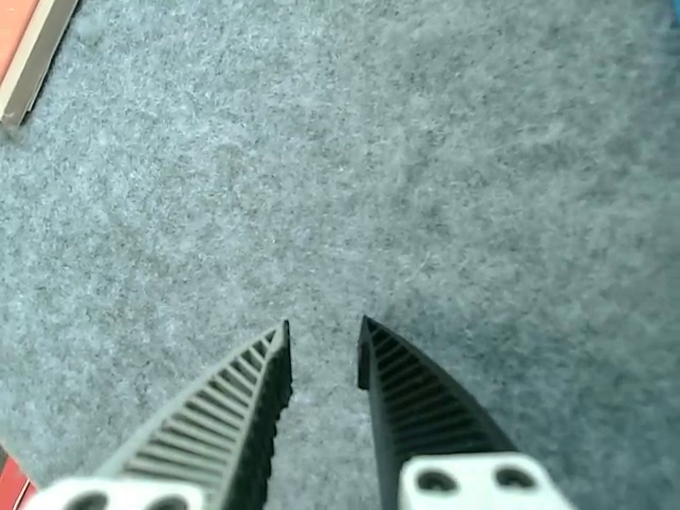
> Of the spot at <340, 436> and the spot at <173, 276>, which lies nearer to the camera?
The spot at <340, 436>.
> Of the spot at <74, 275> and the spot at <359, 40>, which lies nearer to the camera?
The spot at <359, 40>.
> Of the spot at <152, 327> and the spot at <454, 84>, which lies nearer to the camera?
The spot at <454, 84>.
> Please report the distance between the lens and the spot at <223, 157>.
Roughly 17.7 cm.
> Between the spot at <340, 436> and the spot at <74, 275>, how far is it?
Roughly 12.5 cm.
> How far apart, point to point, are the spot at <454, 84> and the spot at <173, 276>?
Roughly 11.8 cm.
